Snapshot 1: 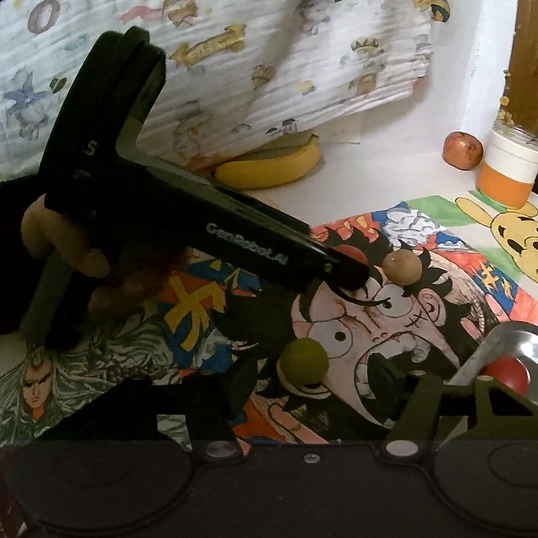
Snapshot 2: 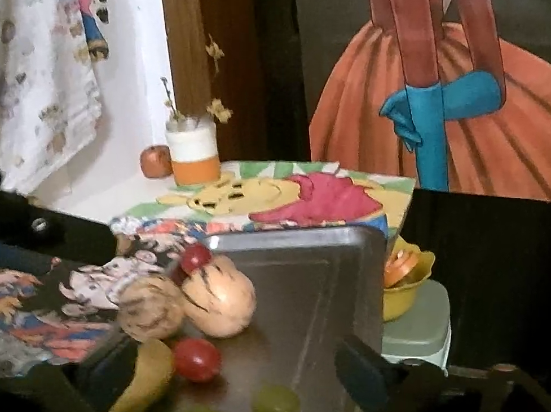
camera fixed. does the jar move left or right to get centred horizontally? Right.
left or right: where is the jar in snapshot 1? Right.
